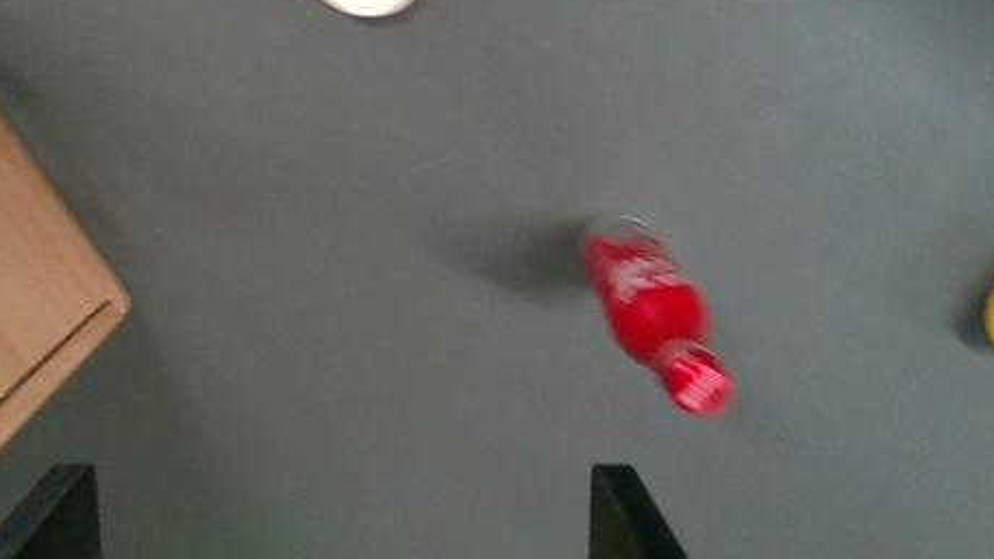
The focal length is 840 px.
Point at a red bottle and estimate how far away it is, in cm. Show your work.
Location: (653, 307)
Edge pixels: (620, 344), (694, 287)
Size in the image = √((694 − 620)² + (344 − 287)²) = 93 px
Real size ≈ 5.1 cm
Depth = focal length × real size / size in the image = 840 × 5.1 / 93 = 46.1 cm
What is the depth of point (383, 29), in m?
0.538
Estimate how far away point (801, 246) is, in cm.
55.7
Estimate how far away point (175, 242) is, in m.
0.586
